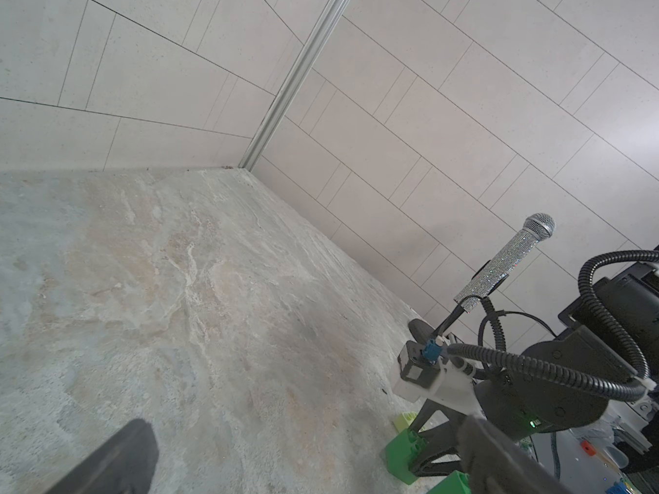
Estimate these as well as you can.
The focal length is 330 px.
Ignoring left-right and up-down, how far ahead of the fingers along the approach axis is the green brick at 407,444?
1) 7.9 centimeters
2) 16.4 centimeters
2)

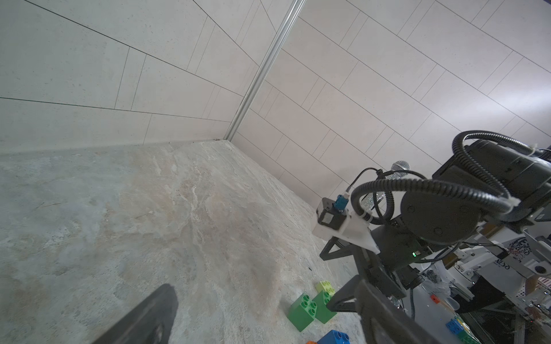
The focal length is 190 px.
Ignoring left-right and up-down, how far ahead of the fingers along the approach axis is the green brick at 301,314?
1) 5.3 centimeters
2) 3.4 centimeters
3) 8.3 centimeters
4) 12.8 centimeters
4)

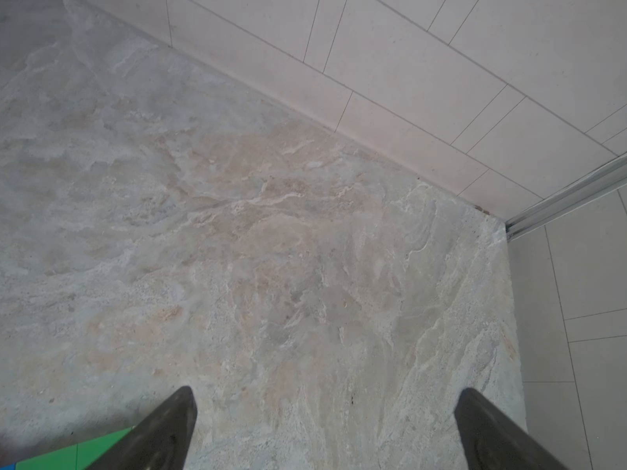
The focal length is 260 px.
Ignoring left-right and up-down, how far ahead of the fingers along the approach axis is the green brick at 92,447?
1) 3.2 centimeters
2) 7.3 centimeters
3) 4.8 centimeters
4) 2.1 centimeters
2)

